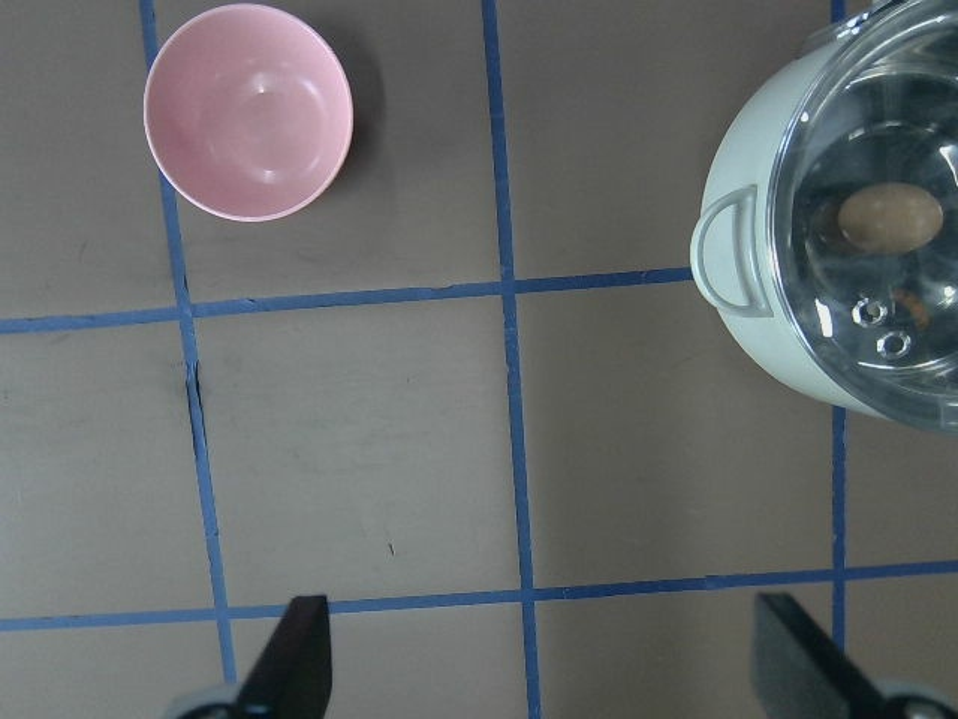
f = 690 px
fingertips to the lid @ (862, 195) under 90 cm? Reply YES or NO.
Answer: YES
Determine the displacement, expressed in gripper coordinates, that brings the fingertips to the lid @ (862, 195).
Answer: The fingertips will meet the lid @ (862, 195) after a gripper-frame move of 225 mm right, 132 mm up and 286 mm forward.
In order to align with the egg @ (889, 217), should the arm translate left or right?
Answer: With respect to the fingers, the egg @ (889, 217) is located on the right.
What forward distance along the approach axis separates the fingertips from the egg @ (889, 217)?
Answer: Depth-wise, along the approach, the egg @ (889, 217) lies in front of the fingers by 275 mm.
